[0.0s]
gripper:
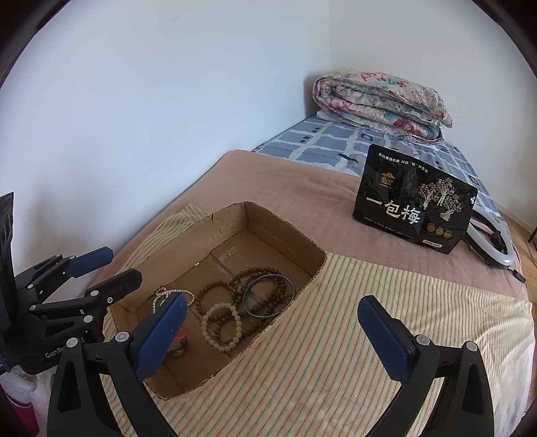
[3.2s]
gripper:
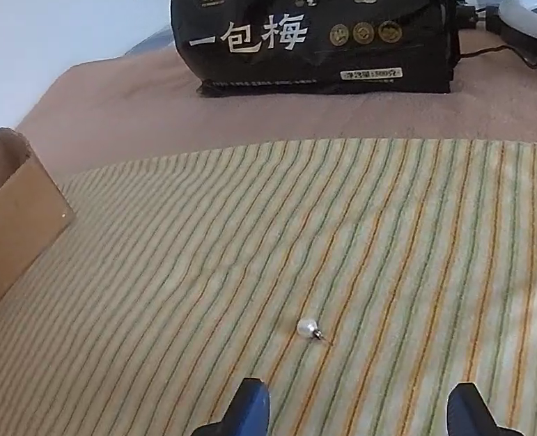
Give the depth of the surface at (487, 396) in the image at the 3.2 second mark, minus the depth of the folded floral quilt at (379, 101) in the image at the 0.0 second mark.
-62.6 cm
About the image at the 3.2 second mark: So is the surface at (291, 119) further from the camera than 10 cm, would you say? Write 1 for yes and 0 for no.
1
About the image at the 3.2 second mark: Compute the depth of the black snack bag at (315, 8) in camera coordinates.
29.9 cm
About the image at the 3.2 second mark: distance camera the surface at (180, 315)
20.5 cm
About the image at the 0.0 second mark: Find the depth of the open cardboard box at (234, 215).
32.9 cm
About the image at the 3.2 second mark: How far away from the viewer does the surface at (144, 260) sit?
24.5 cm
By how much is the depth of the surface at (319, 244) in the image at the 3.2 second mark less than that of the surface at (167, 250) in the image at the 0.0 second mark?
6.1 cm
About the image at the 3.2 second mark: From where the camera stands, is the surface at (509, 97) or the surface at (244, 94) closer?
The surface at (509, 97)
